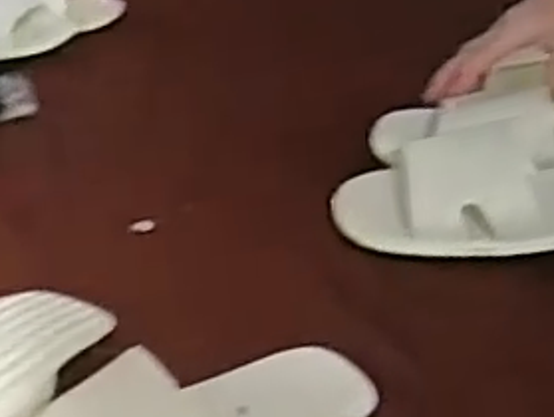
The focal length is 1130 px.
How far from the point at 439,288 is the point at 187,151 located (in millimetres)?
268

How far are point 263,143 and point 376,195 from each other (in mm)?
135

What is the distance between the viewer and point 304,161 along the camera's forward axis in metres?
0.937

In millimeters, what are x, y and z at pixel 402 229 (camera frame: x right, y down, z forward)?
(90, 15, 818)

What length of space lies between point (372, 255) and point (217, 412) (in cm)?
22.8

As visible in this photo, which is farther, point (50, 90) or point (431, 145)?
point (50, 90)

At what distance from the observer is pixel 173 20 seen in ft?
4.043

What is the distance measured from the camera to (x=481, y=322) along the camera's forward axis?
2.500ft

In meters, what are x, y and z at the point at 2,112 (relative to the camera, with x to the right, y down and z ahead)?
(-0.244, -0.086, 1.007)

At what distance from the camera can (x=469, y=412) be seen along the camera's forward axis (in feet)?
2.259

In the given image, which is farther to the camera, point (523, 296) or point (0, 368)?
point (523, 296)

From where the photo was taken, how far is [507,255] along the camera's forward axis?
2.642 feet

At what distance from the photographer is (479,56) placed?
3.205 feet

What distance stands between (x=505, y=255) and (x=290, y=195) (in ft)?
0.583

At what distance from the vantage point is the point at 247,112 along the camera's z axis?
1.020 metres

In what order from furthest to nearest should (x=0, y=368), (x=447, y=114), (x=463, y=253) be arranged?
1. (x=447, y=114)
2. (x=463, y=253)
3. (x=0, y=368)

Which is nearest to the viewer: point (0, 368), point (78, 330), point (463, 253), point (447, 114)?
point (0, 368)

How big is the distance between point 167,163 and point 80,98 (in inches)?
5.62

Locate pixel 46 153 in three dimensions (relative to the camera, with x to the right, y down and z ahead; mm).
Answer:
(-188, -45, 925)

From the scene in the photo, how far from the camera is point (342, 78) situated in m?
1.093

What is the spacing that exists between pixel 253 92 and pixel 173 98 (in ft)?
0.252

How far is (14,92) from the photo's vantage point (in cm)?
103.5
